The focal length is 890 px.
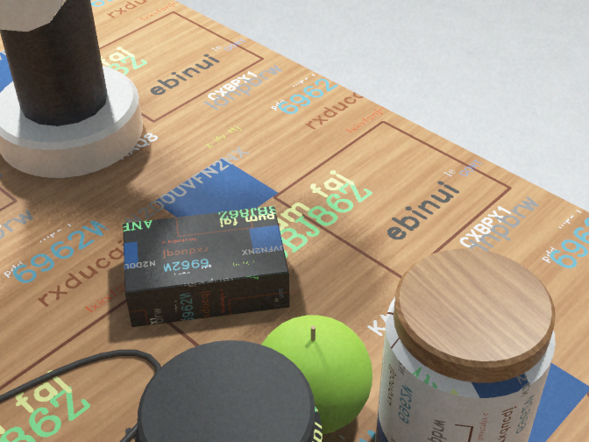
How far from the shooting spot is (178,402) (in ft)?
1.263

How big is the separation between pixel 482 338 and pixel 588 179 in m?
1.401

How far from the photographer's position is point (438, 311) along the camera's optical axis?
0.416 m

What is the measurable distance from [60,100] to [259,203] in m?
0.167

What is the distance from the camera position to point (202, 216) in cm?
60.5

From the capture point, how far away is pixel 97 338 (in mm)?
572

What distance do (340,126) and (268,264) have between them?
0.658ft

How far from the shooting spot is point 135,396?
0.538 meters

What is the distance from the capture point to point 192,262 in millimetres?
573

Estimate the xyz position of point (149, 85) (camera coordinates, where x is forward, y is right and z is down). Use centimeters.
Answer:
(77.9, -12.7, -11.8)

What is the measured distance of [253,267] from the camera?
1.866 feet

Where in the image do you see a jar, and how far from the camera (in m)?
[464,351], 0.399 m

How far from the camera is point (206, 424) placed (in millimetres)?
377

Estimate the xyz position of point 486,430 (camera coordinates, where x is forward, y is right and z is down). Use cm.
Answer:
(42.2, 9.1, 9.9)

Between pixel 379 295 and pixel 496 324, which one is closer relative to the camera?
pixel 496 324

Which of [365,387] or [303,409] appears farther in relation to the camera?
[365,387]

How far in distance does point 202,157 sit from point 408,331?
1.104 ft

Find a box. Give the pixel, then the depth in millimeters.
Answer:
(204, 266), 570 millimeters

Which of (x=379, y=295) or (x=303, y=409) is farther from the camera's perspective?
(x=379, y=295)
